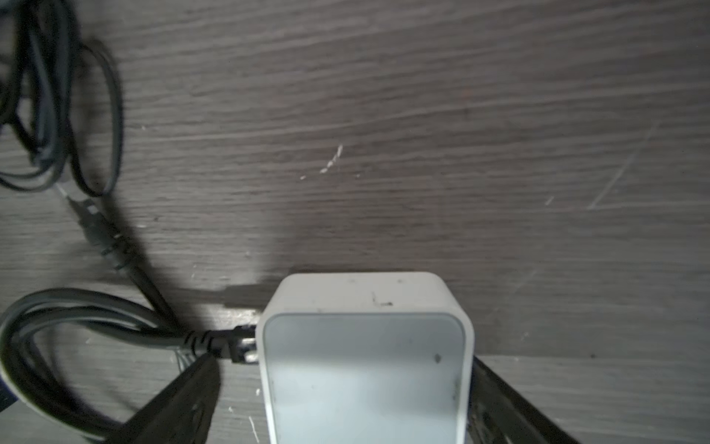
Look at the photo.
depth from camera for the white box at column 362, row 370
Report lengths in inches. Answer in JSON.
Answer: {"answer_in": 3.1}
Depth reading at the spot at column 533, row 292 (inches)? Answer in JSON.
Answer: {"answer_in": 3.6}
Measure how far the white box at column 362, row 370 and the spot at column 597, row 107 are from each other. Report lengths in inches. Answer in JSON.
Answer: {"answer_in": 4.1}
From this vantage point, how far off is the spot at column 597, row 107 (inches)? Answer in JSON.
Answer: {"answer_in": 2.9}
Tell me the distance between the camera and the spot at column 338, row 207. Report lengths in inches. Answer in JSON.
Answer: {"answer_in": 3.7}
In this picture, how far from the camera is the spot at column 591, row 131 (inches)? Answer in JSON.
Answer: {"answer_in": 3.0}
